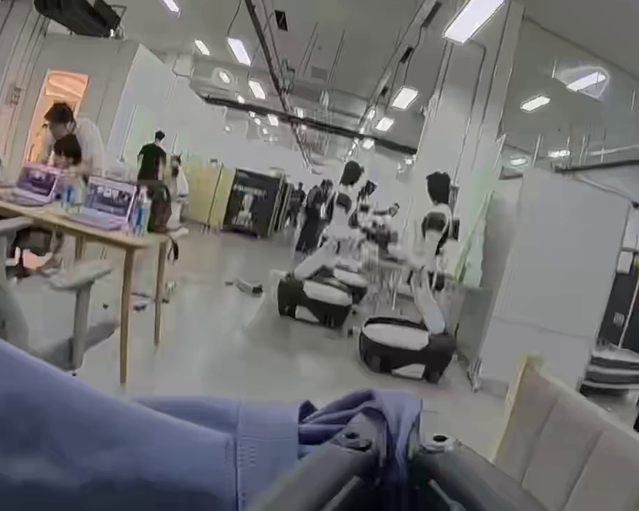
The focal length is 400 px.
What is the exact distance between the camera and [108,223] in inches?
74.62

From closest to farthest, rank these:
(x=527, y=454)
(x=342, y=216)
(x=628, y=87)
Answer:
(x=527, y=454)
(x=342, y=216)
(x=628, y=87)

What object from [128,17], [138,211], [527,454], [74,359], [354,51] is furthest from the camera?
[354,51]

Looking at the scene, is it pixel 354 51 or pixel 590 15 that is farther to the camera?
pixel 354 51

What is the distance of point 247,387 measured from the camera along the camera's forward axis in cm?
230.2

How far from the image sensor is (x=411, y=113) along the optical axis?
23.029 ft

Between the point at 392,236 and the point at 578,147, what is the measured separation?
6.37 metres

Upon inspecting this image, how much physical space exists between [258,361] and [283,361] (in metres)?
0.19

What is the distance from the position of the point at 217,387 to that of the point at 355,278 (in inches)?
85.91

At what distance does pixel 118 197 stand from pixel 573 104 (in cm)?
771.6

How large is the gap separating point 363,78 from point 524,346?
22.003 feet

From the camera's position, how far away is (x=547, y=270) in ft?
8.96

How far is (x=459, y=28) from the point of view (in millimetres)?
3799

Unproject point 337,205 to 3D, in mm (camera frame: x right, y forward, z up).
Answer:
(155, 3651, 459)

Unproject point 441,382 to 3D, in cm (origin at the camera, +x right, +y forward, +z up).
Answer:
(91.3, 290.7, -99.1)

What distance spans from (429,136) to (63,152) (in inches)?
191.19

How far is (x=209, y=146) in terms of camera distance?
7.55 m

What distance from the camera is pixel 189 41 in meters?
7.17

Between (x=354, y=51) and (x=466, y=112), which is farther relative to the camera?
(x=354, y=51)

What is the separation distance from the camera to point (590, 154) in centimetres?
669.3

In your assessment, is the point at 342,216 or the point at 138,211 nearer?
the point at 138,211

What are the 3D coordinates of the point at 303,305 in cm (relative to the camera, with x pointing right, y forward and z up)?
(-15.0, 371.2, -45.7)

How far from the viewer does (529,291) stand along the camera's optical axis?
9.102 ft
